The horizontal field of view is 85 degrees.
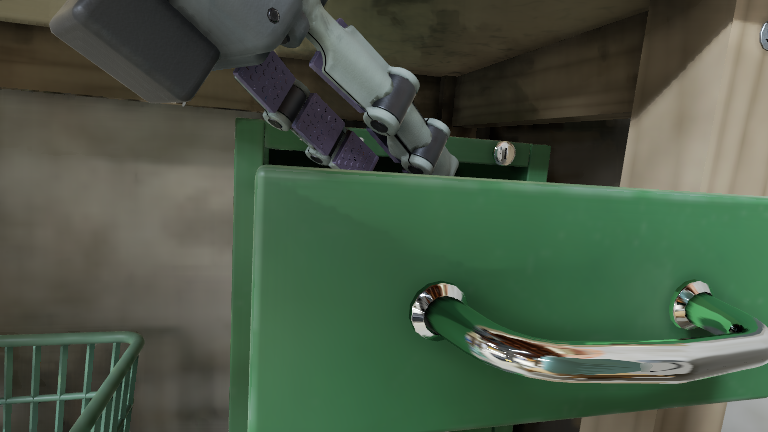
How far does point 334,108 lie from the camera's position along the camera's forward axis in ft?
2.356

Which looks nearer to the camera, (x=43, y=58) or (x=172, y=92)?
(x=172, y=92)

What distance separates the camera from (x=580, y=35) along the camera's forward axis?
441 millimetres

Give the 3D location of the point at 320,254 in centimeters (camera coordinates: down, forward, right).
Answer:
(1.2, 13.0, -2.0)

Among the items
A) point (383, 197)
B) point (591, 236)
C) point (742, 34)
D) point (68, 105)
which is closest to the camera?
point (383, 197)

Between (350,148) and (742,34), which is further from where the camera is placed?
(742,34)

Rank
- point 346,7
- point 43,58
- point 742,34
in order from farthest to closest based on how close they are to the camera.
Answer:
point 43,58
point 346,7
point 742,34

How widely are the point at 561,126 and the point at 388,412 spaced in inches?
24.21

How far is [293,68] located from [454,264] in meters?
0.630

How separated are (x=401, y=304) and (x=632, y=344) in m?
0.067

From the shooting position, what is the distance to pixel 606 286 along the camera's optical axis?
16.0 centimetres

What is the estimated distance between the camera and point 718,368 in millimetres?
117

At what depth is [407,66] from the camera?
0.687 m

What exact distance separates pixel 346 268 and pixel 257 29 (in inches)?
2.96

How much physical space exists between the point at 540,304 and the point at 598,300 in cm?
2.5

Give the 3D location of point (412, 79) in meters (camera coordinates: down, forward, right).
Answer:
(-0.054, 0.167, 0.011)

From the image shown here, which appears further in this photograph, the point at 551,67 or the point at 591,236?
the point at 551,67

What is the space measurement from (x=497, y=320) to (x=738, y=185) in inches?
10.47

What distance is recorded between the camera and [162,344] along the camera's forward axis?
782mm

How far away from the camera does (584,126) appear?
607 mm

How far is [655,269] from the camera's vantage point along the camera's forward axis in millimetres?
165

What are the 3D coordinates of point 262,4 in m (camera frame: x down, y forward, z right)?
(-0.060, 0.119, -0.034)

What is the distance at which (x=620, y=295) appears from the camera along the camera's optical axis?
0.533 ft
